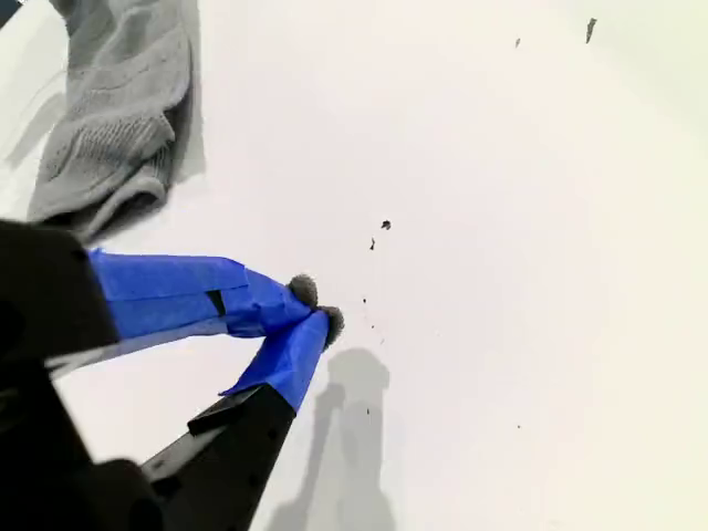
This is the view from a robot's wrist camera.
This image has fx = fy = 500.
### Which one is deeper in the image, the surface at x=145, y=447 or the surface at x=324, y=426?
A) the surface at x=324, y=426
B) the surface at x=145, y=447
B

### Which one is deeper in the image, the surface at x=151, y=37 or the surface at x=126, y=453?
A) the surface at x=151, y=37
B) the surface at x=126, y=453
A

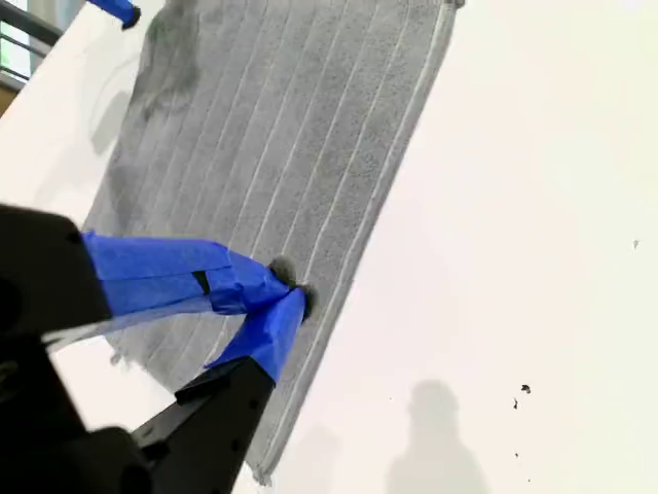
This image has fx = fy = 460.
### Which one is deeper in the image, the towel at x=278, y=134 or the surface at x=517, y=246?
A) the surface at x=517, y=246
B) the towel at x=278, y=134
B

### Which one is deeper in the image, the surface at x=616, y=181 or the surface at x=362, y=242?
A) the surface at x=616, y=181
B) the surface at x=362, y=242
B

